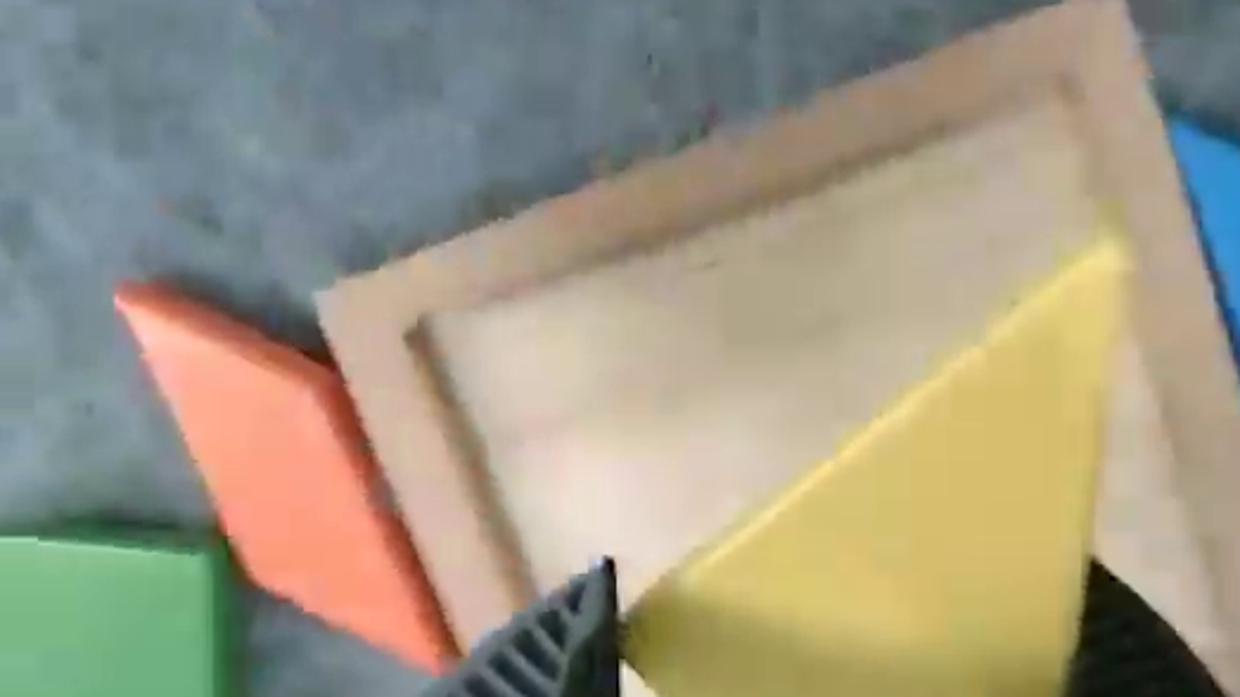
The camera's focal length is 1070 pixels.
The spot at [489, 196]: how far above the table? about 0.0 inches
